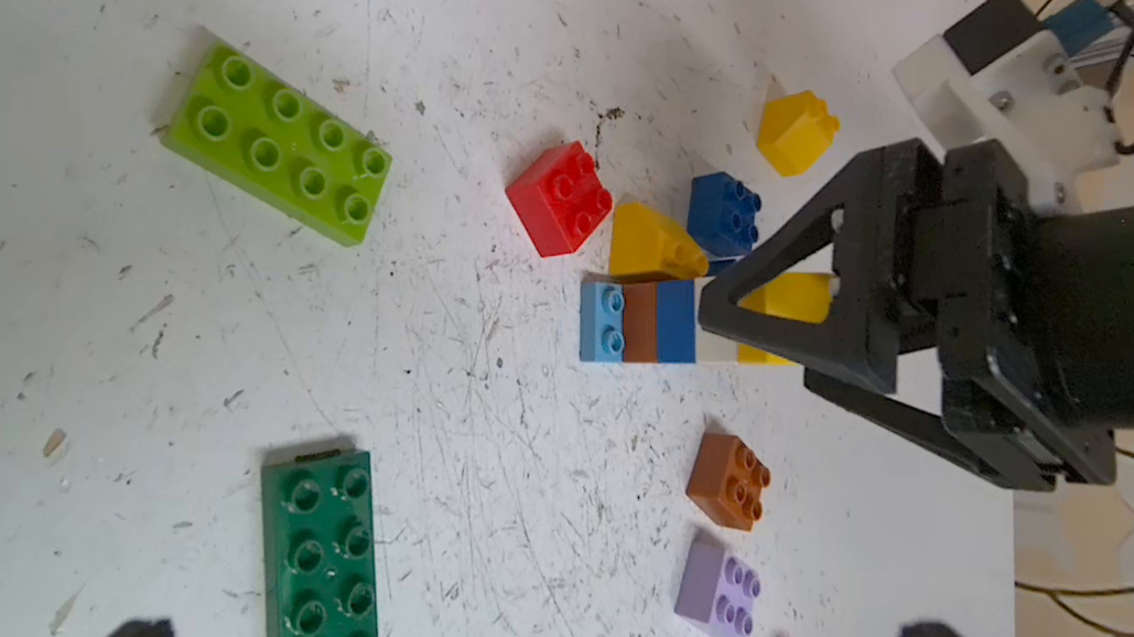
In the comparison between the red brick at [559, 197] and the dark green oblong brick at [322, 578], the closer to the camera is the dark green oblong brick.
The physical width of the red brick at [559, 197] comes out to 3.6 cm.
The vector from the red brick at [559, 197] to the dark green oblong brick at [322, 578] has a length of 14.6 cm.
